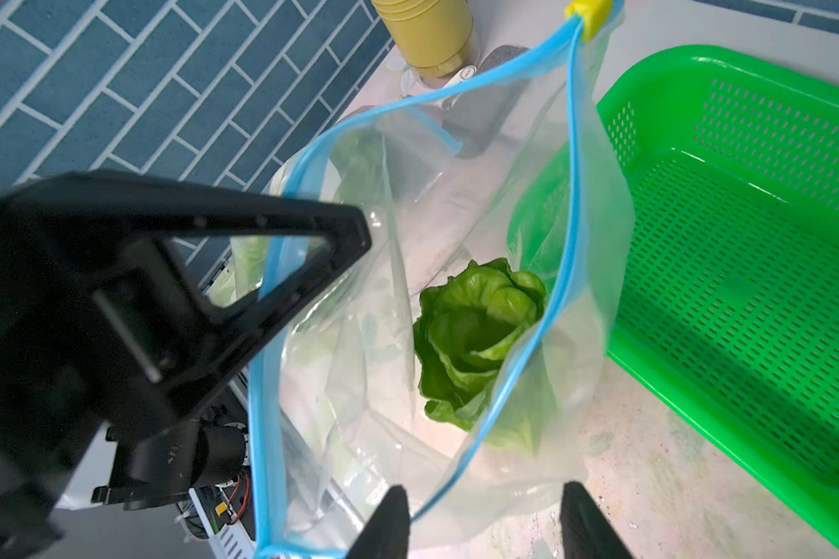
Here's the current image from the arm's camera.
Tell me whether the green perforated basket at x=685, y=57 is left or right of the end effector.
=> Right.
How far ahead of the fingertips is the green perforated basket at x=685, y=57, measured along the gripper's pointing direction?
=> 33.1cm.
